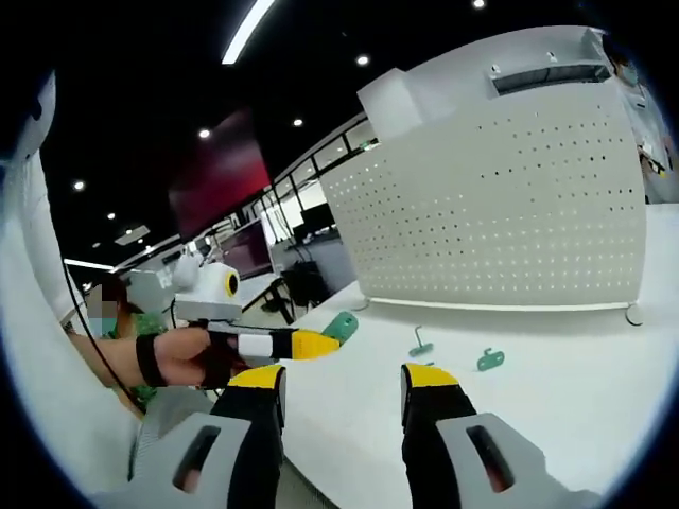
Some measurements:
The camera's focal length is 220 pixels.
Question: please estimate depth for the point at <225, 362>
Give it in centimeters.
Answer: 20.7 centimeters.

Question: Which one is more distant from the lens: the point at <285, 189> or the point at <351, 320>?
Answer: The point at <285, 189>.

Question: Say the depth of the point at <382, 200>. Give it in centimeters.
Answer: 46.6 centimeters.

Question: Camera distance of the point at <355, 366>? Give it in centimeters.
Answer: 38.9 centimeters.

Question: what is distance of the point at <364, 408> to the camera
Give it in centimeters.
Answer: 28.2 centimeters.

